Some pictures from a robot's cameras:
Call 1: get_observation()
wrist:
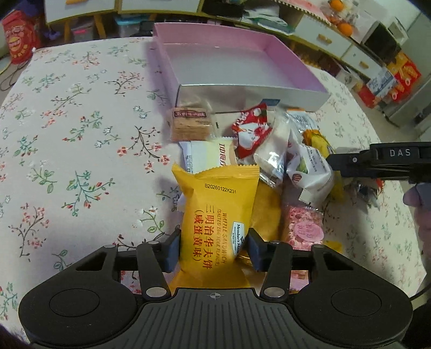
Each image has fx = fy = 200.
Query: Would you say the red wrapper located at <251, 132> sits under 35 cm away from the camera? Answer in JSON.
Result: {"estimate": true}
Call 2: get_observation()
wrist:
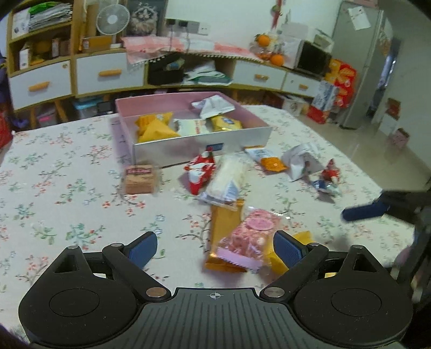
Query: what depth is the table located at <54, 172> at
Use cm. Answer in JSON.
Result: {"estimate_cm": 23.6}
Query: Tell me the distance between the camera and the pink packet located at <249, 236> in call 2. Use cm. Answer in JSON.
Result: {"estimate_cm": 17.7}
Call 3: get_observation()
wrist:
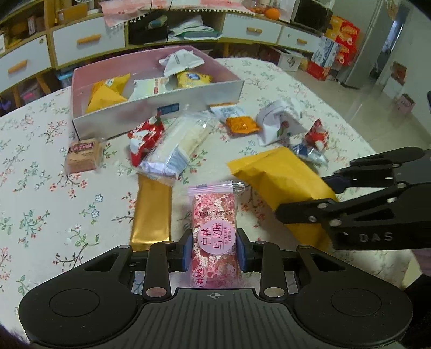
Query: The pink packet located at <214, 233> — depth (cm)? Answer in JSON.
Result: {"estimate_cm": 13.6}
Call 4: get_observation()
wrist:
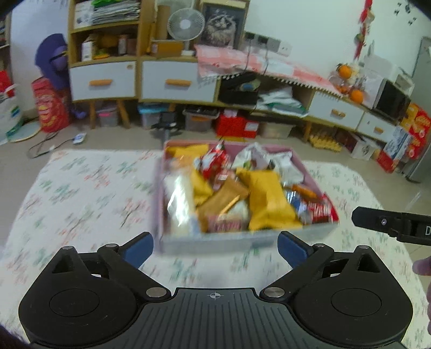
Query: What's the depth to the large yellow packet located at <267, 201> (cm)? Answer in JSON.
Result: {"estimate_cm": 24.9}
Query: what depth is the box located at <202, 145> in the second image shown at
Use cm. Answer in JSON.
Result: {"estimate_cm": 29.6}
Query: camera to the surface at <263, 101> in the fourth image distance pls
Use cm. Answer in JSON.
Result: {"estimate_cm": 98.6}
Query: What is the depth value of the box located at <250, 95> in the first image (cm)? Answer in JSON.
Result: {"estimate_cm": 22.4}
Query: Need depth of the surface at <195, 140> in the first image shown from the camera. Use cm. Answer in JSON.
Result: {"estimate_cm": 19.9}
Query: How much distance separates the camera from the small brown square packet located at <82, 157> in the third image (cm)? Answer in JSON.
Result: {"estimate_cm": 18.8}
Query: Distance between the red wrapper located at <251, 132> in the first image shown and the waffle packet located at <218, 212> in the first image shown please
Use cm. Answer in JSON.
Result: {"estimate_cm": 11.5}
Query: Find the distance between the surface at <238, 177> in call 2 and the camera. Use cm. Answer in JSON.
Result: {"estimate_cm": 26.6}
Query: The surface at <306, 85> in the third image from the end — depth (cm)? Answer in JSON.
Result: {"estimate_cm": 144.7}
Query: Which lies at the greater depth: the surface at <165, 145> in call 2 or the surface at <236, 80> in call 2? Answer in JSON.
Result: {"estimate": "surface at <236, 80> in call 2"}
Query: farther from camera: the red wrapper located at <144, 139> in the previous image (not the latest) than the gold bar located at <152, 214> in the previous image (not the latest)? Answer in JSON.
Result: {"estimate": true}
